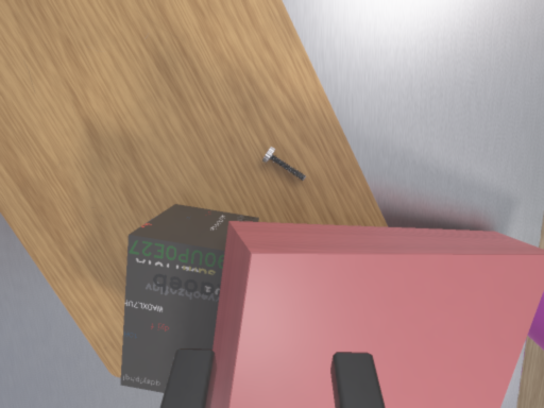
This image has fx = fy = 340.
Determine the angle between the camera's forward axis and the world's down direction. 14°
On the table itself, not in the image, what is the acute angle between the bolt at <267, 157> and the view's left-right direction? 33°
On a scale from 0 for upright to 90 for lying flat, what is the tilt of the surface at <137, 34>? 90°
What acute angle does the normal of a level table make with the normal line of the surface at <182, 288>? 0°
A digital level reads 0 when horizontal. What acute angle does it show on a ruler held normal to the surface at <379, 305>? 66°
